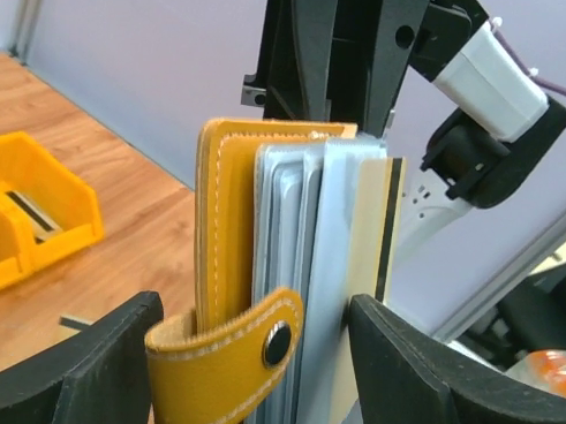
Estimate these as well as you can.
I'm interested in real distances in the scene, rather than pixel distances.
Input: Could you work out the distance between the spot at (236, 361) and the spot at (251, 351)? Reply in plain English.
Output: Around 0.4 cm, point to point.
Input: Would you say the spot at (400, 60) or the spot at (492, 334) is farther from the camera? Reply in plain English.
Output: Looks like the spot at (492, 334).
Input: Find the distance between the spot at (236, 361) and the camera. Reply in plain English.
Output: Roughly 10.4 cm.
